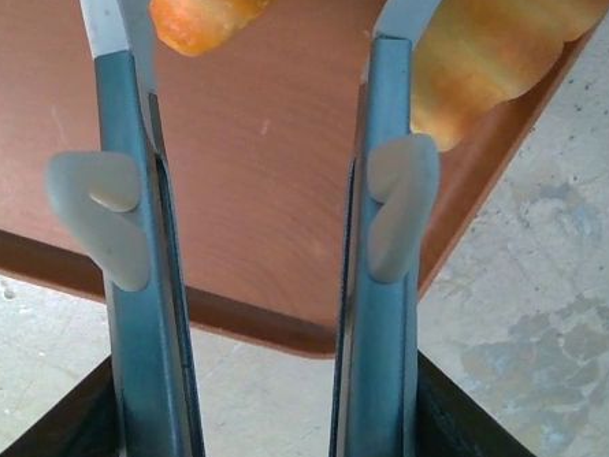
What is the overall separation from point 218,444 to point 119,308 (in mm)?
201

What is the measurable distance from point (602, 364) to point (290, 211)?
19.3 cm

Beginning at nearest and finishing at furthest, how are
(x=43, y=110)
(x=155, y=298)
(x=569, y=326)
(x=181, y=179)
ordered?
(x=155, y=298) → (x=43, y=110) → (x=181, y=179) → (x=569, y=326)

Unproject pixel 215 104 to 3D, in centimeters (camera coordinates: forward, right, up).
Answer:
(17.7, -3.0, 4.2)

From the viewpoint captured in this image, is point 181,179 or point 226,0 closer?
point 226,0

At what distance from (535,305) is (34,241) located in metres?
0.22

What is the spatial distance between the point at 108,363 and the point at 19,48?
0.12 meters

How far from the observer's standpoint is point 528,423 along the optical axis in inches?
11.76

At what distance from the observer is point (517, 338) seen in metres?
0.27

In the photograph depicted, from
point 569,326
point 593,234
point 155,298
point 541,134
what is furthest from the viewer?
point 569,326

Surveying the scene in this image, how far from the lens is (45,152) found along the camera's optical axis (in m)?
0.17

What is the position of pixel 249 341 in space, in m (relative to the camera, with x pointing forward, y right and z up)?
(0.213, -0.022, -0.044)

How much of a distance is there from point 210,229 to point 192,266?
17 millimetres

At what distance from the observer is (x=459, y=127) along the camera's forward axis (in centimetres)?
17.8

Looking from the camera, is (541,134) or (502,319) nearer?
(541,134)

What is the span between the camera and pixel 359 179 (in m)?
0.08

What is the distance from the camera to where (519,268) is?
246 millimetres

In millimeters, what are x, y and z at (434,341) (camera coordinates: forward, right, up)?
(256, 59, -51)

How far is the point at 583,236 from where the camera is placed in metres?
0.25

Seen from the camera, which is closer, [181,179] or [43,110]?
[43,110]

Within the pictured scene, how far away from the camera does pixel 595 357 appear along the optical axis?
0.29 m

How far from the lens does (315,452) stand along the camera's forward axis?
0.896ft

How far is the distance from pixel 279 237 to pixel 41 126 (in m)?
0.09
